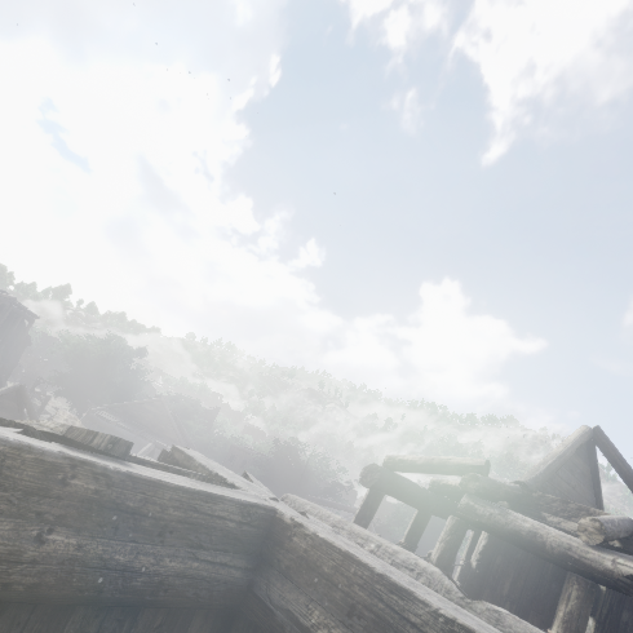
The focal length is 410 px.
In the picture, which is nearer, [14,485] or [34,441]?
[14,485]

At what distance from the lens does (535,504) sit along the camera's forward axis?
9177mm

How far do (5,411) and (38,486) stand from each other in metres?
30.3

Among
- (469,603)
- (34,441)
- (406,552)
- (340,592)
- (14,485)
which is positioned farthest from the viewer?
(406,552)

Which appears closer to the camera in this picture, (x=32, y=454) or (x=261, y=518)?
(x=32, y=454)

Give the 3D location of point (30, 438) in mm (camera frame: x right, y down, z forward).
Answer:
(-1727, 751, 2546)

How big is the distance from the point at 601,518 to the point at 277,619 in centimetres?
639

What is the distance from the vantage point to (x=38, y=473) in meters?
2.39

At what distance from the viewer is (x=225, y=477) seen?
4281 mm

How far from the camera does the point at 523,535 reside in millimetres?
7067

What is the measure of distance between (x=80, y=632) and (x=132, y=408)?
41.5m

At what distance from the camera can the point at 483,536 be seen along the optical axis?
9446 millimetres

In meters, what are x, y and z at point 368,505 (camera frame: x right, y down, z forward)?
(1.27, 4.56, 9.69)

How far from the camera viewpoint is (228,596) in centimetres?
323

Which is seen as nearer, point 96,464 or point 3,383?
point 96,464

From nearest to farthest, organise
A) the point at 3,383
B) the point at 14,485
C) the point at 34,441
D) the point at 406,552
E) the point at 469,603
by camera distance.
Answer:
the point at 14,485, the point at 34,441, the point at 469,603, the point at 406,552, the point at 3,383

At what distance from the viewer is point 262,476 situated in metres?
42.3

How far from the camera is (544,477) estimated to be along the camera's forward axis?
10513 mm

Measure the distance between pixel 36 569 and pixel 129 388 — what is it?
55170mm

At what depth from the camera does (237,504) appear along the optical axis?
131 inches

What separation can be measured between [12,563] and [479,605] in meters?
4.09

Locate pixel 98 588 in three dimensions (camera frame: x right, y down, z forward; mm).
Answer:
(-1357, 1714, 2585)

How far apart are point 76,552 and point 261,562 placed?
1.52 meters
